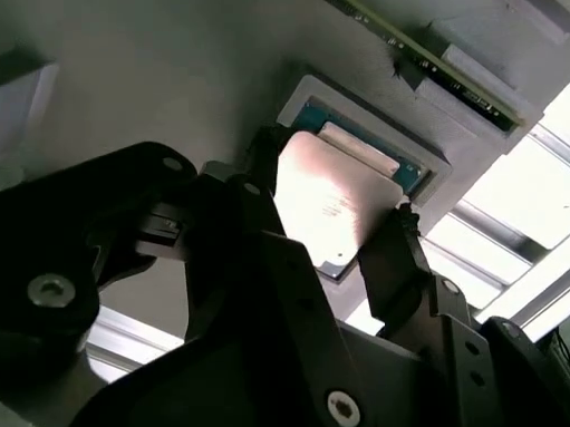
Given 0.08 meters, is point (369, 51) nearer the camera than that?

No

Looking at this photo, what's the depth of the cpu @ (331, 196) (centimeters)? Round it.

~14 centimeters

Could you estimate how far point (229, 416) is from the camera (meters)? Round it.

~0.06 meters

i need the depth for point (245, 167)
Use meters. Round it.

~0.13 meters

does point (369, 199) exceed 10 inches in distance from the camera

No

